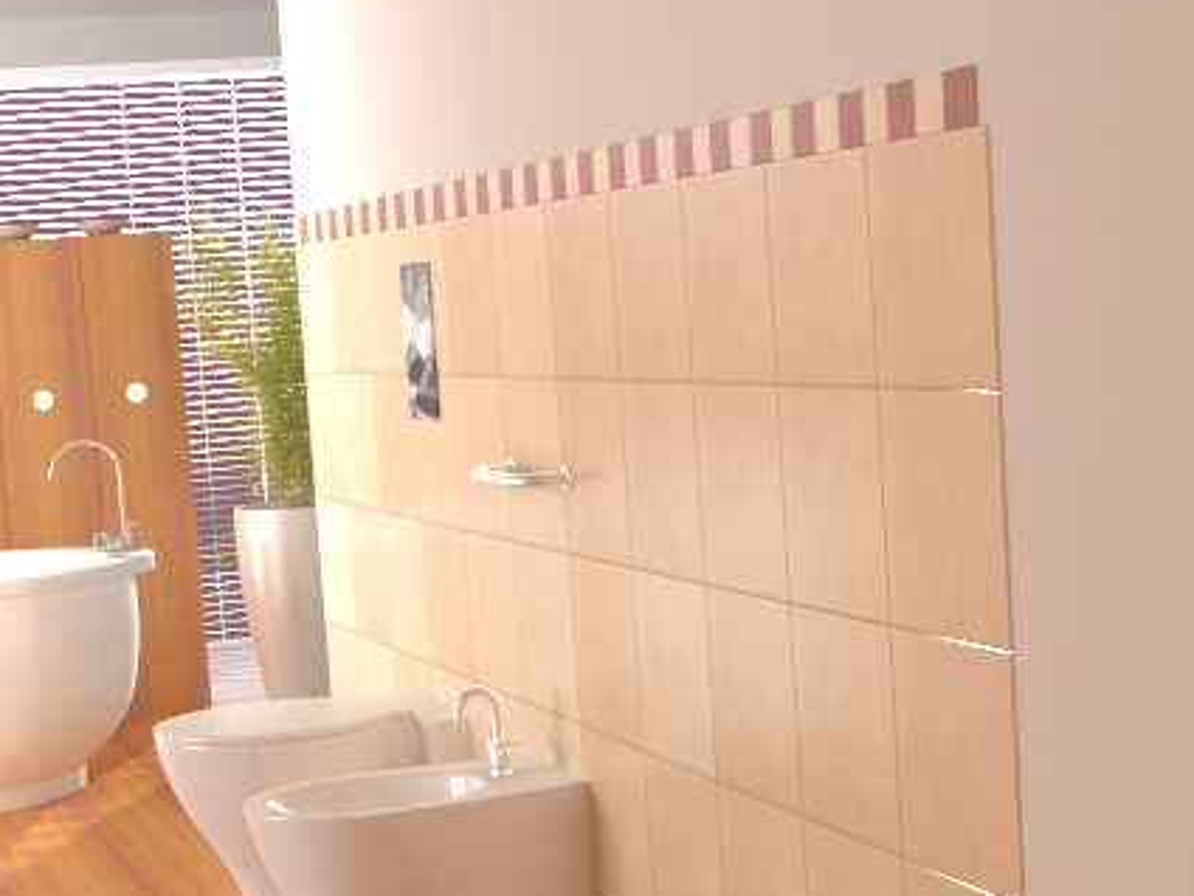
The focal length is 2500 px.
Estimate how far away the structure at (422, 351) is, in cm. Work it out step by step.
Endpoints: (413, 262), (425, 419)
Physical size ≈ 28.0 cm
Size in pixels = sqrt((425 - 413)^2 + (419 - 262)^2) = 157 px
Distance = focal length * physical size / size in pixels = 2500 * 28.0 / 157 = 445.9 cm
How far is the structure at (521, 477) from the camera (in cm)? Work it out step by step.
Endpoints: (470, 473), (572, 477)
Physical size ≈ 16.0 cm
Size in pixels = sqrt((572 - 470)^2 + (477 - 473)^2) = 102 px
Distance = focal length * physical size / size in pixels = 2500 * 16.0 / 102 = 392.2 cm
